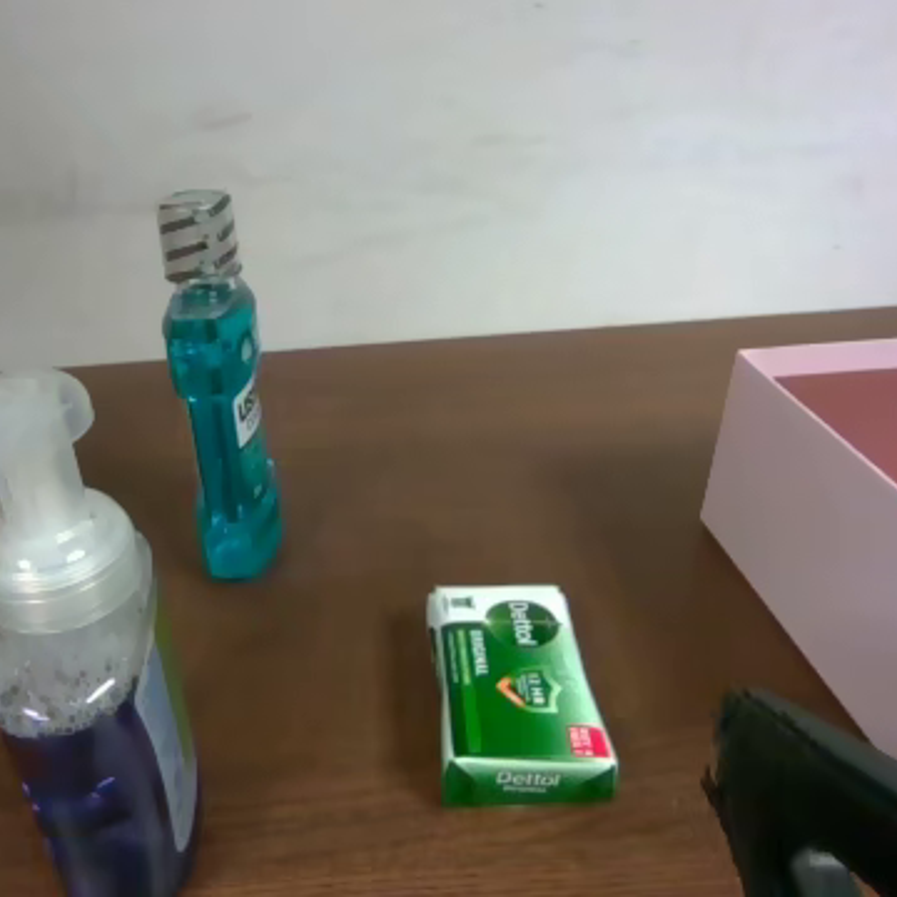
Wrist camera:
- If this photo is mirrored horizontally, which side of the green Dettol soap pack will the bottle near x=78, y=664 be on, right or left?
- Right
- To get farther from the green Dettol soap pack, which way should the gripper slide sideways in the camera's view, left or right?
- Left
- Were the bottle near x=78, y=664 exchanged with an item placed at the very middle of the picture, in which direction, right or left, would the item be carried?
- Left
